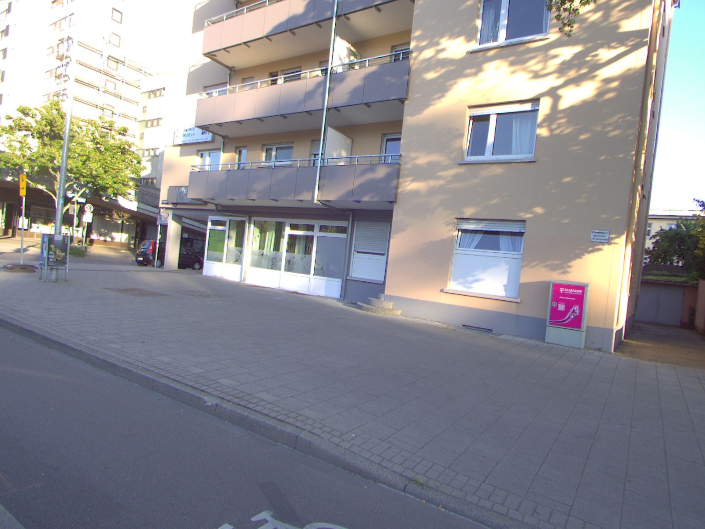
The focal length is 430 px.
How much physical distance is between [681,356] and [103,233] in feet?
170

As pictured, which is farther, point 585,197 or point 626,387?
point 585,197

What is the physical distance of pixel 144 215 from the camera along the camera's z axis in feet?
132

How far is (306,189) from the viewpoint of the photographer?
13.8 meters

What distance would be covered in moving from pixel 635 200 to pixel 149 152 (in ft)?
185

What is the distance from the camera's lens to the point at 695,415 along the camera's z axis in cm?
528

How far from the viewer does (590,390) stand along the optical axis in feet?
19.7

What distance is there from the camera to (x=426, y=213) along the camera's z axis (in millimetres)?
11552

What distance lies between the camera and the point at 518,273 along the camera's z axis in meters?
10.2

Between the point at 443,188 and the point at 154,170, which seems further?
the point at 154,170

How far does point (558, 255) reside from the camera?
9.65 m

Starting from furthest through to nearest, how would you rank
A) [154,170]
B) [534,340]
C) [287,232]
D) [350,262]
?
[154,170]
[287,232]
[350,262]
[534,340]

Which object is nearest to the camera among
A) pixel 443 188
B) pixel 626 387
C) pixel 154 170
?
pixel 626 387

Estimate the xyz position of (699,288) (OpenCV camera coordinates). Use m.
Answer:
(18.91, 1.27, 23.21)

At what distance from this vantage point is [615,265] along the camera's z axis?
899 cm

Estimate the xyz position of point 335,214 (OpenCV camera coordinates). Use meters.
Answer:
(-0.60, -1.66, 15.13)

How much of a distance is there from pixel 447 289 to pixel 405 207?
2.48 metres

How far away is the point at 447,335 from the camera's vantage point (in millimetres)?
9355

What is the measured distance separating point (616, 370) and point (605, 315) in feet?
6.42

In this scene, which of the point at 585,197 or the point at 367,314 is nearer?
the point at 585,197

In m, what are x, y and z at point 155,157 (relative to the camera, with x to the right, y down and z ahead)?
(-23.79, -12.49, 53.66)

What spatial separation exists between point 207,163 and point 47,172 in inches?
726

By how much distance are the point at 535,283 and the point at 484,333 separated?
1617 mm
